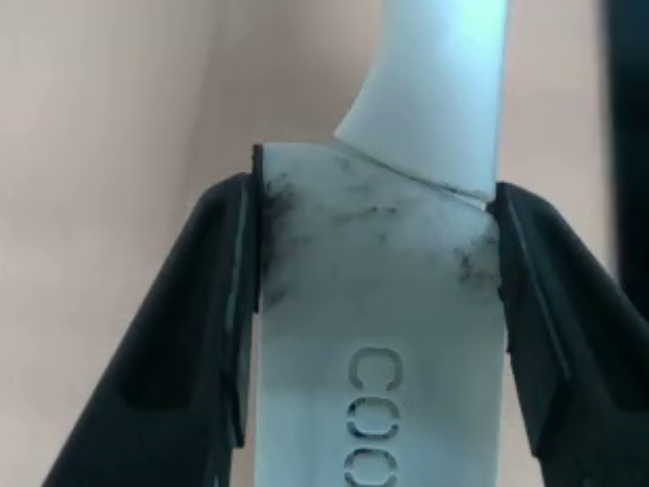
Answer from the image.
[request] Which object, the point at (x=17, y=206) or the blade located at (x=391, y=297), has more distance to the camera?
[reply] The point at (x=17, y=206), I'd say.
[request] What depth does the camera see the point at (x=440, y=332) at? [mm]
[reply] Estimated at 115 mm.
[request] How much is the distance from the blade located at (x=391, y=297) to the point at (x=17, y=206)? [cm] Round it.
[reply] That's roughly 24 cm.
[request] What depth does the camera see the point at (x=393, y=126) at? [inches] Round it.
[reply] Looks like 4 in.
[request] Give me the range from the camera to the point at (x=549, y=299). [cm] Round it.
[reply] 9 cm.
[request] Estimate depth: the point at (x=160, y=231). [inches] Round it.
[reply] That's 12 in.
